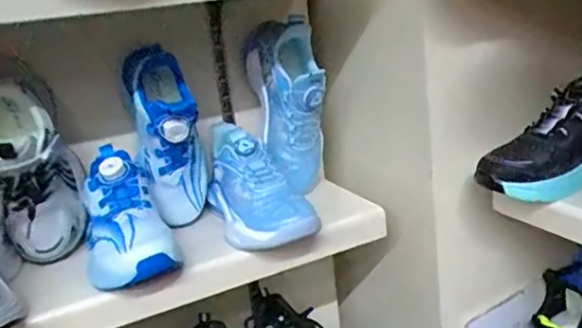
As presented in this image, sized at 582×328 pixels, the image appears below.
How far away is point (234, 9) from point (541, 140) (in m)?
0.424

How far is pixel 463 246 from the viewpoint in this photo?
71.5 cm

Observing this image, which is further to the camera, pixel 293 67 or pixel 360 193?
pixel 360 193

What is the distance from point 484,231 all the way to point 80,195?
524 millimetres

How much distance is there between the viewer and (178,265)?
59.2 cm

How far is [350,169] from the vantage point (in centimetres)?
85.8

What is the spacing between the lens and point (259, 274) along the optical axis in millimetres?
654

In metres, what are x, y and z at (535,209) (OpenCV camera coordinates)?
(0.282, 0.052, 0.628)

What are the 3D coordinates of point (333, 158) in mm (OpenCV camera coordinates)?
(68, -8, 872)

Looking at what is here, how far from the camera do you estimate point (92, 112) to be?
2.414 ft

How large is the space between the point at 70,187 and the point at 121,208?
0.298 feet

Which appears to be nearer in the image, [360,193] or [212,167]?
[212,167]

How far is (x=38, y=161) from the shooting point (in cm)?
59.2

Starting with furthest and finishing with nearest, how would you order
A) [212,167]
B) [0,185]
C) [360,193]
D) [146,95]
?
[360,193]
[212,167]
[146,95]
[0,185]

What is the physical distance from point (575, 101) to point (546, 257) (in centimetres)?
25.9

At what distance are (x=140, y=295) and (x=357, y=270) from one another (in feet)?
1.429

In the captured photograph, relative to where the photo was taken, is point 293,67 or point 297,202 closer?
point 297,202

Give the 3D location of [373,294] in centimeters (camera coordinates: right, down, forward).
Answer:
(13.9, 21.8, 91.2)

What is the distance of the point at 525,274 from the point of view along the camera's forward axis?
30.42 inches

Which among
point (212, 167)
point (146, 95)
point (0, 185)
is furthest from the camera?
point (212, 167)

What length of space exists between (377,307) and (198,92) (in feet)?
1.526

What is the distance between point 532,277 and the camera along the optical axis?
0.779 meters

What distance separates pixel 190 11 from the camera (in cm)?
69.7
